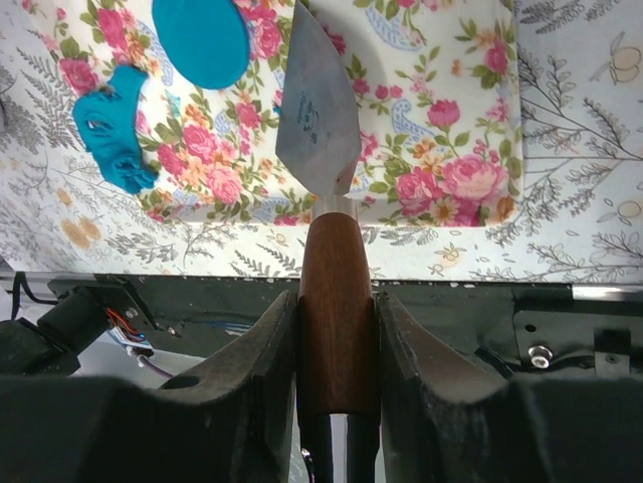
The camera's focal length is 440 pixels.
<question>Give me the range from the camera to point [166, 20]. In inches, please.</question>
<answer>10.0</answer>
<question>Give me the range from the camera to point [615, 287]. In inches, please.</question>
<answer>8.7</answer>
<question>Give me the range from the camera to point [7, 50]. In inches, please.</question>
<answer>14.0</answer>
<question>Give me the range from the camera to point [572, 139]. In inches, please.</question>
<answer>7.5</answer>
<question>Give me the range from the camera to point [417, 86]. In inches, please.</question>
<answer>8.2</answer>
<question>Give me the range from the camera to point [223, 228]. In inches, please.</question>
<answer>14.0</answer>
